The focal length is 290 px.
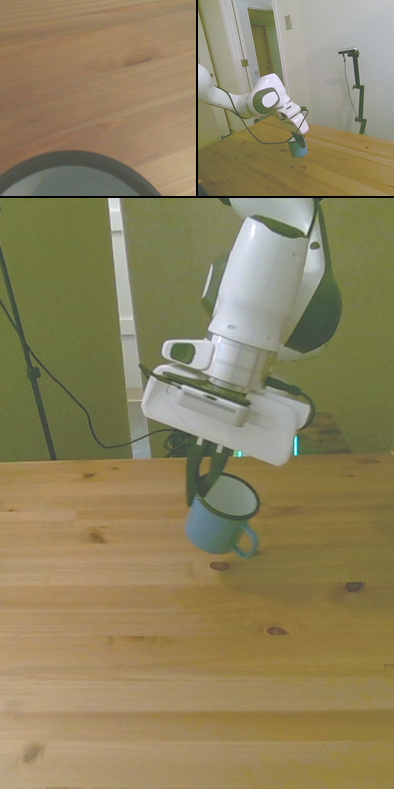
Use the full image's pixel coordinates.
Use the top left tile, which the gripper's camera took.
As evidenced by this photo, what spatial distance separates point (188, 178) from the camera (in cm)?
26.3

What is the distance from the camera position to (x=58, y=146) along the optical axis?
25.1 centimetres

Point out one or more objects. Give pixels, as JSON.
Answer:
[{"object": "mug", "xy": [71, 186]}]

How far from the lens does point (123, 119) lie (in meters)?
0.27

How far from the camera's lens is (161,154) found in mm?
266

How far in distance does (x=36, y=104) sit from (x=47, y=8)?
101mm

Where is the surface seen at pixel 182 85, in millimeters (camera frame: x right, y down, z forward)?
(85, -13, 293)

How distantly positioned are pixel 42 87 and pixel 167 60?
13.1cm

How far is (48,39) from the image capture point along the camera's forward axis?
0.924ft

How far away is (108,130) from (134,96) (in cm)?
4.3

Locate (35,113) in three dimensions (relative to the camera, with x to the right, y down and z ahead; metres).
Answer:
(-0.055, 0.014, 0.256)

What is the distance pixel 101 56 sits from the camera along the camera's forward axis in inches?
11.31

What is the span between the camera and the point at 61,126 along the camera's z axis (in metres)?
0.26

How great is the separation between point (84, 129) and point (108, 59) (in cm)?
7.5

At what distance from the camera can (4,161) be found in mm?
239
